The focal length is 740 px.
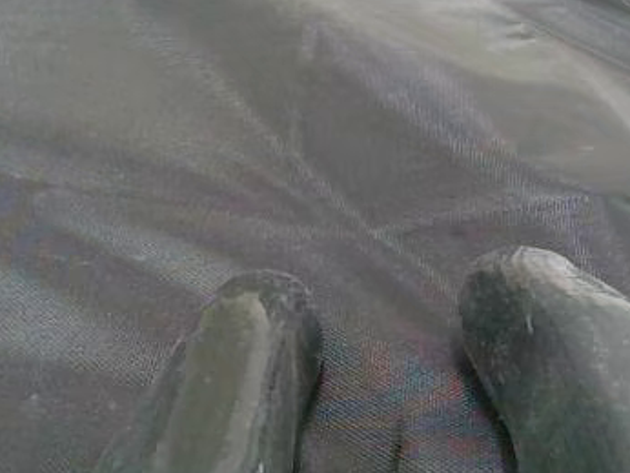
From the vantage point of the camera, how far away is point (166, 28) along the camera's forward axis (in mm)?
166

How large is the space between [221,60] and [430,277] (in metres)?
0.069

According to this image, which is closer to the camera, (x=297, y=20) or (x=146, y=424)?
(x=146, y=424)

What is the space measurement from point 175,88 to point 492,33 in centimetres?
8.4

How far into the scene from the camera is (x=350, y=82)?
15.4 centimetres

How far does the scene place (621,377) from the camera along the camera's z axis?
6.5 cm

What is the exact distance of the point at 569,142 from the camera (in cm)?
14.7

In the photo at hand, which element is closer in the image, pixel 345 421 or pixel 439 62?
pixel 345 421

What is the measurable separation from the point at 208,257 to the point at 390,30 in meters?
0.078

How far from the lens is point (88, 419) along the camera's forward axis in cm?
10.0

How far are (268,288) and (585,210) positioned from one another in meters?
0.070

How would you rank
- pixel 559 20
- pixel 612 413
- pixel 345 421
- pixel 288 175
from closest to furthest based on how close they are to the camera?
pixel 612 413 → pixel 345 421 → pixel 288 175 → pixel 559 20

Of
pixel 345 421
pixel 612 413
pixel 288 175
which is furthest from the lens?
pixel 288 175

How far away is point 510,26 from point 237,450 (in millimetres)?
161

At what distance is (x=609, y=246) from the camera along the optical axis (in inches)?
5.00

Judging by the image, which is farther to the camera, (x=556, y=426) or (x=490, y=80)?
(x=490, y=80)

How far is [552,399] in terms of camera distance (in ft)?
0.233

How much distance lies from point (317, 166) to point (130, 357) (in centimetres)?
5.4

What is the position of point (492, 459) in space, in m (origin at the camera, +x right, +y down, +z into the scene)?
(0.023, 0.029, 0.095)

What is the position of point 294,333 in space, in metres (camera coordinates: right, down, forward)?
(-0.002, 0.011, 0.084)

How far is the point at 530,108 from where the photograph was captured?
15.5cm

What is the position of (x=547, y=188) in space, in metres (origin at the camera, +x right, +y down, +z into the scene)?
(0.043, -0.009, 0.136)

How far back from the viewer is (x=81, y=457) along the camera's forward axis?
0.096 m
